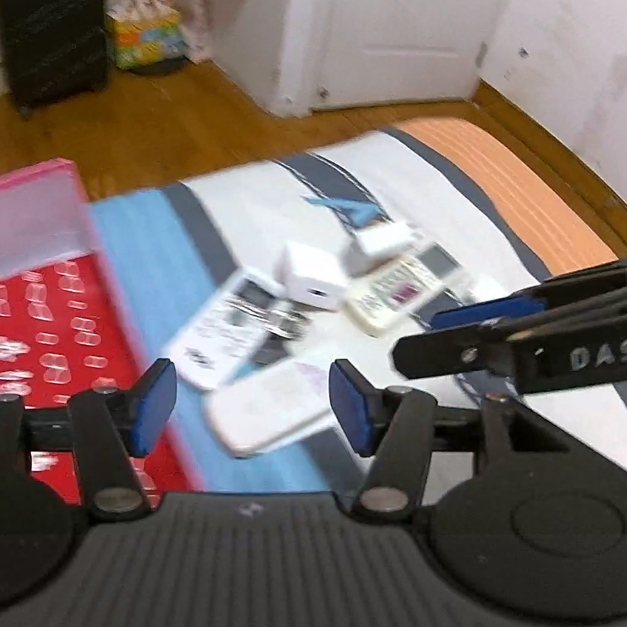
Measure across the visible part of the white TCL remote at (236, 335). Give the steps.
Actual size ≈ 5.7 cm
Endpoints: (204, 306), (254, 352)
Size in the image = sqrt((254 - 204)^2 + (352 - 306)^2) = 68 px
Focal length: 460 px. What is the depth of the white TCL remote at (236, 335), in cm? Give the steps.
Distance from the camera = focal length * actual size / size in the image = 460 * 5.7 / 68 = 38.6 cm
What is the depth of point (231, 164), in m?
1.257
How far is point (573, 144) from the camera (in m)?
1.379
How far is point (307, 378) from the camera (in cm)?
33.7
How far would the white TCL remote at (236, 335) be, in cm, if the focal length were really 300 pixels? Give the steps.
Distance from the camera = focal length * actual size / size in the image = 300 * 5.7 / 68 = 25.1 cm
